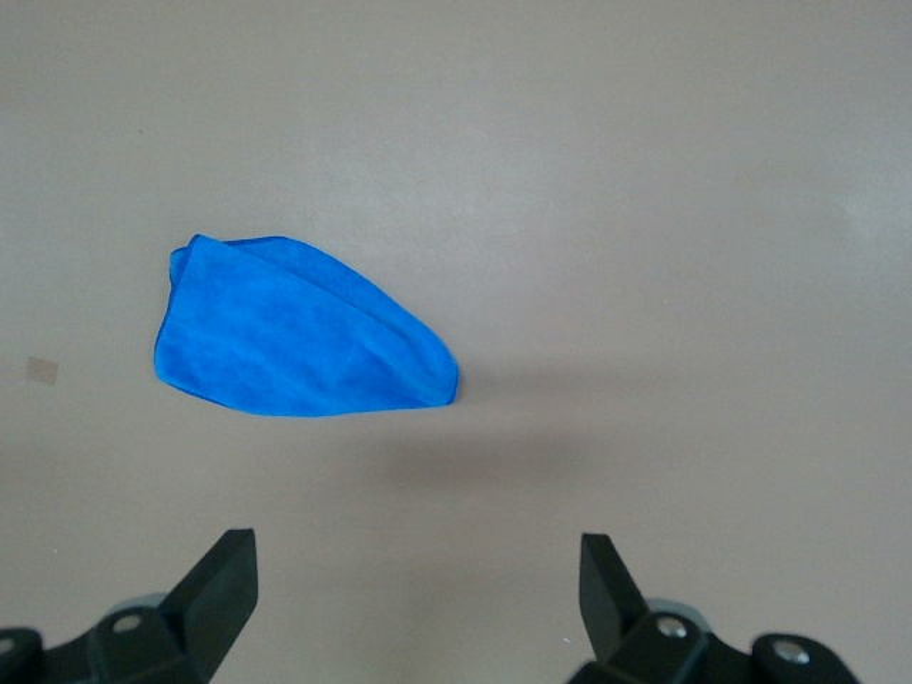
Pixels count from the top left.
Question: the depth at the towel? [centimetres] A rough figure will do. Say it as you would aloud.
Answer: Fifty-five centimetres.

Question: From end to end, how long is the towel? [centimetres] A rough figure will do. Say it as you would aloud.
Answer: Twenty-seven centimetres.

Question: I need the width of the towel. [centimetres] A rough figure will do. Say it as you would aloud.
Answer: Seventeen centimetres.

